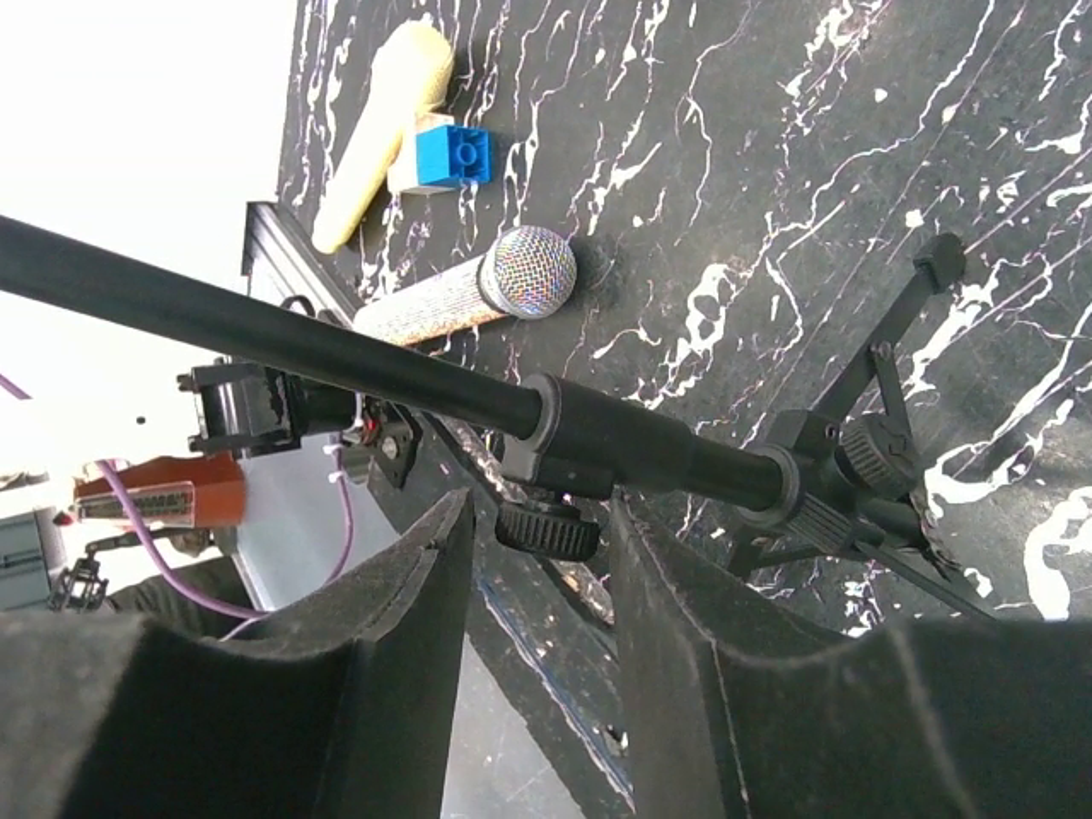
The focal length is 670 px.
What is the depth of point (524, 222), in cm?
41.5
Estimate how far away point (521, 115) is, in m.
0.403
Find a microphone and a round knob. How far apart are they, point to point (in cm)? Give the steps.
Microphone: pixel (524, 277), depth ≈ 35.5 cm
Round knob: pixel (877, 447), depth ≈ 18.0 cm
Difference in the image plane ≈ 13.0 cm
Depth difference = 35.5 - 18.0 = 17.5 cm
Distance = √(difference in the image plane² + depth difference²) = √(13.0² + 17.5²) = 21.8 cm
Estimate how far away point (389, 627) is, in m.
0.075
